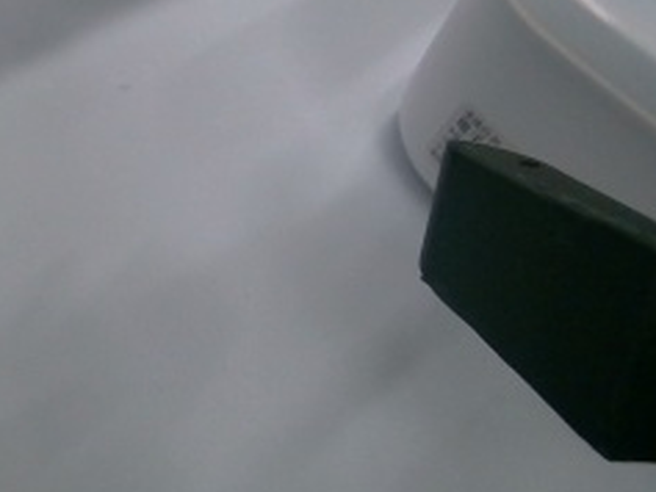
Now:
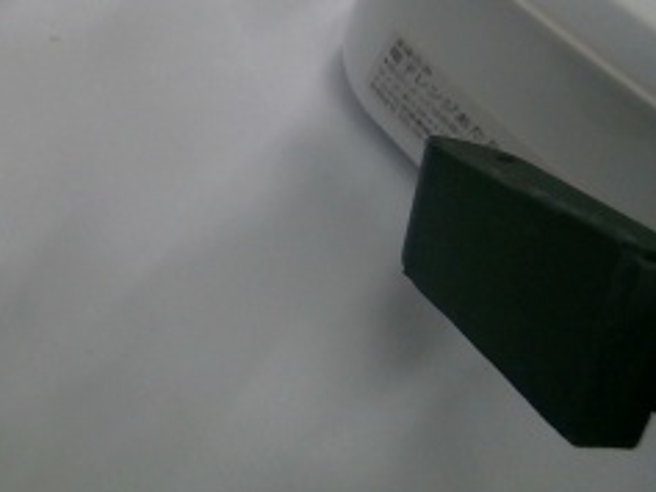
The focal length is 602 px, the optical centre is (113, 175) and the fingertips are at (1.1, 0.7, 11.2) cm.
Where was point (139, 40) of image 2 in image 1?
[204, 93]
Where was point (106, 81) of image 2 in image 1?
[171, 130]
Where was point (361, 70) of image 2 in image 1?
[420, 137]
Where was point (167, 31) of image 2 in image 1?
[231, 88]
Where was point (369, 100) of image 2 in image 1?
[425, 166]
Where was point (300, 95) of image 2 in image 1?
[354, 156]
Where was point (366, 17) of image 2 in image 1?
[428, 83]
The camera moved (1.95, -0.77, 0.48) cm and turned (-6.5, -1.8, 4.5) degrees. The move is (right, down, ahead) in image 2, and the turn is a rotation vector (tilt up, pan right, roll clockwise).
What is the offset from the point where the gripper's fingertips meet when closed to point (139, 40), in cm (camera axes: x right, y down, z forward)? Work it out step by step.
Same point in image 1: (204, 93)
Lens distortion: small
Without the rotation = (204, 93) rotated by (6.5, 1.8, -4.5) degrees = (216, 14)
Shift in x = 216 - 139 = 77 px
Pixels from centre = 216 - 113 = 103 px
Depth = (focal length · move right - pixels from centre · move ahead) / shift = (602 · 1.95 - 103 · 0.48) / 77 = (1173.9 - 49.44) / 77 = 1124.46 / 77 = 14.6 cm
Right of the camera = (x - centre x) · depth / focal length = (139 - 113) · 14.6 / 602 = 0.6 cm
Down from the camera = (y - centre y) · depth / focal length = (40 - 175) · 14.6 / 602 = -3.3 cm
Offset = (right, down, depth) - fingertips = (0.6, -3.3, 14.6) - (1.1, 0.7, 11.2) = (-0.5, -4.0, 3.4) cm
Between the fingers? no
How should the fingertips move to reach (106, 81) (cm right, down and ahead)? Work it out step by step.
Same point in image 1: (171, 130)
Lens distortion: small
Without the rotation = (171, 130) rotated by (6.5, 1.8, -4.5) degrees = (185, 55)
Shift in x = 185 - 106 = 79 px
Pixels from centre = 185 - 113 = 72 px
Depth = (focal length · move right - pixels from centre · move ahead) / shift = (602 · 1.95 - 72 · 0.48) / 79 = (1173.9 - 34.56) / 79 = 1139.34 / 79 = 14.4 cm
Right of the camera = (x - centre x) · depth / focal length = (106 - 113) · 14.4 / 602 = -0.2 cm
Down from the camera = (y - centre y) · depth / focal length = (81 - 175) · 14.4 / 602 = -2.2 cm
Offset = (right, down, depth) - fingertips = (-0.2, -2.2, 14.4) - (1.1, 0.7, 11.2) = (-1.3, -2.9, 3.2) cm
Between the fingers? no
